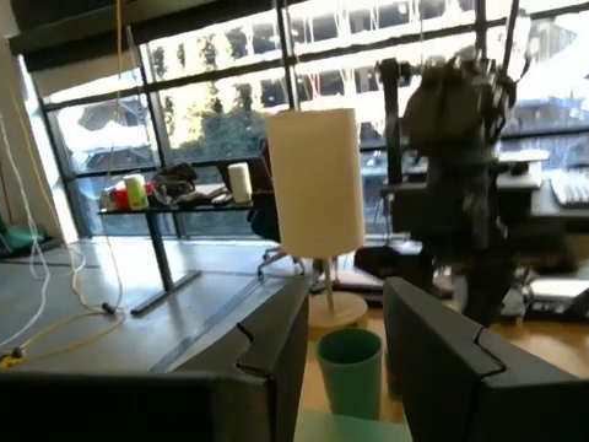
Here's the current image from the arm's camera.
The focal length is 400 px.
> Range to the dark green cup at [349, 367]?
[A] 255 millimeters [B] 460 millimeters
B
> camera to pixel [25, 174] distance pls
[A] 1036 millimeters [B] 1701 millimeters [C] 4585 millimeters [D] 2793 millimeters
C
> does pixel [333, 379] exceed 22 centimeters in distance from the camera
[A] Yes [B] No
A
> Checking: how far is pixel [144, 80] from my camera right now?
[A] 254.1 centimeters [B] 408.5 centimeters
B
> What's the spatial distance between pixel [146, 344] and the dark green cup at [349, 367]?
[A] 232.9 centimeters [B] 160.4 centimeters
A
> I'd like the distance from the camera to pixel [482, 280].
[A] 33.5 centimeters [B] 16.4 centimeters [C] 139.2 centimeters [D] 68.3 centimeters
A
